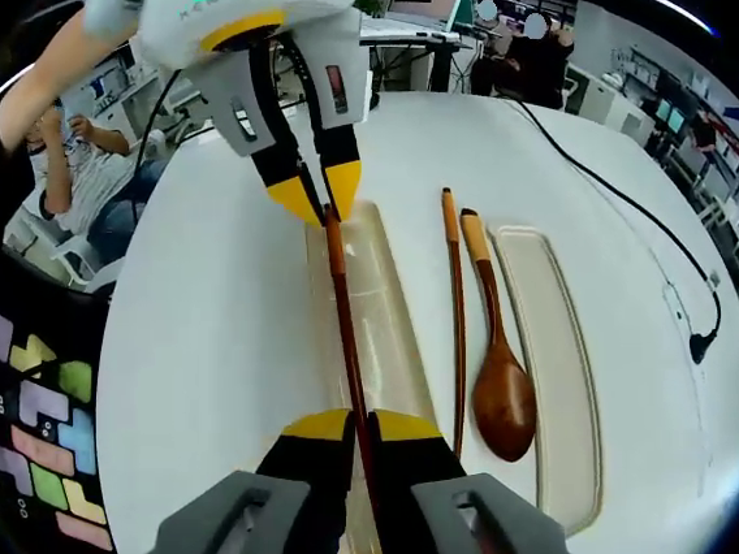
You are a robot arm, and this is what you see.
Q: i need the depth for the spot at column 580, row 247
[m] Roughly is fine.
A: 0.20 meters or so.
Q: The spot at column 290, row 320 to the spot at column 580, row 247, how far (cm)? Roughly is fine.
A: It comes to 26 centimeters.
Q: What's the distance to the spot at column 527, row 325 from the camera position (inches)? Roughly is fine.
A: 6 inches, roughly.
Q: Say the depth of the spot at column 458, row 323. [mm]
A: Roughly 164 millimeters from the viewpoint.
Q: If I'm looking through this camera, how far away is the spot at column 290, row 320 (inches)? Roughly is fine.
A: Close to 7 inches.
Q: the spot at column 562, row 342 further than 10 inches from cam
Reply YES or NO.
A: NO
